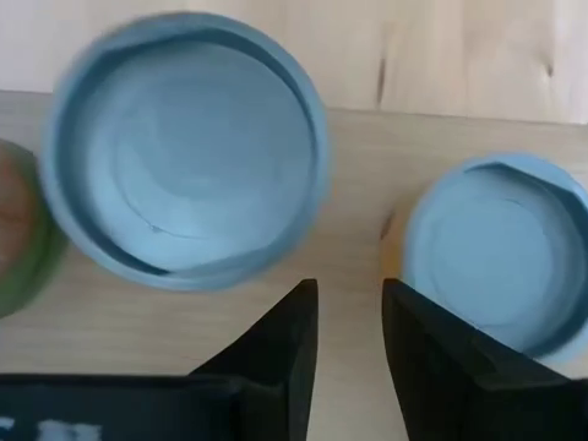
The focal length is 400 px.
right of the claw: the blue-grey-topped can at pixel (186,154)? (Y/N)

N

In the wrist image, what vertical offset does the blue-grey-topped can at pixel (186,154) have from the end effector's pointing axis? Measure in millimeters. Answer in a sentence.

Shift 39 millimetres up to line up.

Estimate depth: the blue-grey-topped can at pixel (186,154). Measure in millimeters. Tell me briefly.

Maybe 95 millimetres.

